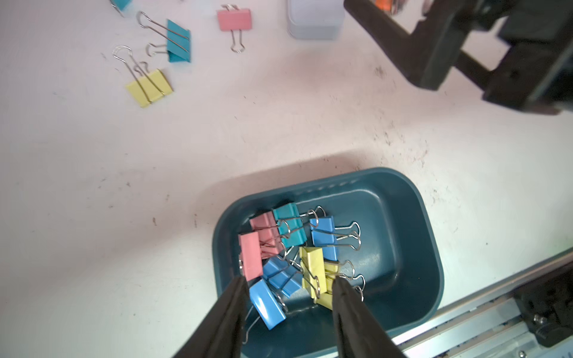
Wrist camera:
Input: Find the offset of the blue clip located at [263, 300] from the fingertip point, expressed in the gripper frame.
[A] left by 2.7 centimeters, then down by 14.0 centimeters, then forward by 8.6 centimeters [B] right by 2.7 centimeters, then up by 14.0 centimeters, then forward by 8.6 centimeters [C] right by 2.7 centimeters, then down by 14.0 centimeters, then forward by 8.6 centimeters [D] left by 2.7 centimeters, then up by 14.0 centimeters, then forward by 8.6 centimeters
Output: A
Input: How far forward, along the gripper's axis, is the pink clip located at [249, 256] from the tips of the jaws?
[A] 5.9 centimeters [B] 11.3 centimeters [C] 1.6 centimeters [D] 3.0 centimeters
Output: B
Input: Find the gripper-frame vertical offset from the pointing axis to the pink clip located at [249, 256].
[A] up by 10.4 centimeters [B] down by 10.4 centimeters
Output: B
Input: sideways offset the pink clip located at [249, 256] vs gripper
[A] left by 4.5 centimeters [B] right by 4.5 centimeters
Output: A
